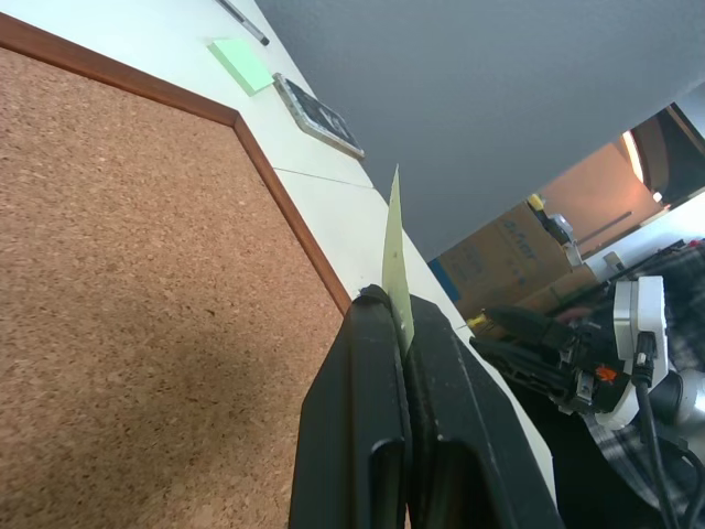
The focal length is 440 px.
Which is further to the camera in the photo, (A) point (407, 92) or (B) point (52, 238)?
(A) point (407, 92)

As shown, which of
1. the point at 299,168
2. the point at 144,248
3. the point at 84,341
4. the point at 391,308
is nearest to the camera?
the point at 391,308

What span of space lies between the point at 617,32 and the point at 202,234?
0.669 m

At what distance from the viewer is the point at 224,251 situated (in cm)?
20.4

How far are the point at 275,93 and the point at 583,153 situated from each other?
48.1cm

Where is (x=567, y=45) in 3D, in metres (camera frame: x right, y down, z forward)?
(0.304, -0.320, 0.612)

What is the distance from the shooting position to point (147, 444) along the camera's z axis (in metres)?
0.123

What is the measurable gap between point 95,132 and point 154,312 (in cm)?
8.5

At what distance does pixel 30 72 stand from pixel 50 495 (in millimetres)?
157

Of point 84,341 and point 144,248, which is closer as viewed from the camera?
point 84,341

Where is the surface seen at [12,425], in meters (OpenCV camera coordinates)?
(-0.080, 0.037, 0.100)

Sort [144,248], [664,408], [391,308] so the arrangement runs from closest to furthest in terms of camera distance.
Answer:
[391,308]
[144,248]
[664,408]

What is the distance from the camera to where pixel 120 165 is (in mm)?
178

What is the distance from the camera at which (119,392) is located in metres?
0.125

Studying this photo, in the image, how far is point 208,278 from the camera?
0.603 feet

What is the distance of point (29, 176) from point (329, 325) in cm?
15.4

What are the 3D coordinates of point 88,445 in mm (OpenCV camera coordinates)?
(-68, 46, 110)

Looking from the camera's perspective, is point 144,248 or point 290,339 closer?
point 144,248

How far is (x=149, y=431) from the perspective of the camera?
0.411 feet

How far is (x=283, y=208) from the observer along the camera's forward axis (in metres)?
0.281

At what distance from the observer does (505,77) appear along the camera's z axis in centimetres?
64.3

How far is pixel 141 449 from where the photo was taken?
121 millimetres

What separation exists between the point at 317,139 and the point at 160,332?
1.268ft
